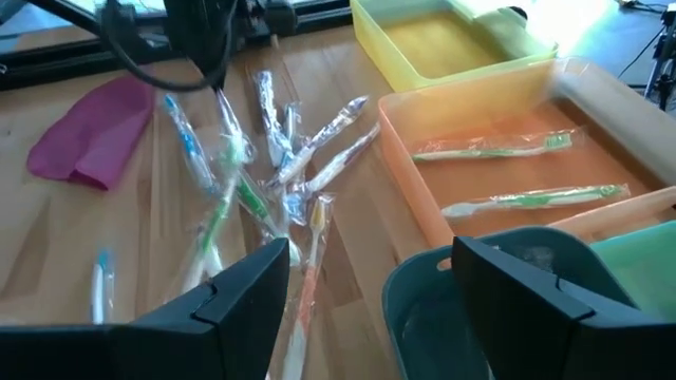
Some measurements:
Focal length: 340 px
- The orange bin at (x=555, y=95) is to the right of the end effector, true? Answer in JSON.
- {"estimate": true}
- Is the toothbrush at (x=571, y=195) positioned to the left or right of the gripper in this frame? Answer in JSON.
- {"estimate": "right"}
- remaining fingertip advance to the handle at (x=639, y=207), in cm? Answer in JSON.
- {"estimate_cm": 16.9}
- How far does the hand have to reach forward to get level with the toothbrush at (x=571, y=195), in cm? Answer in JSON.
- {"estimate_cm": 21.0}
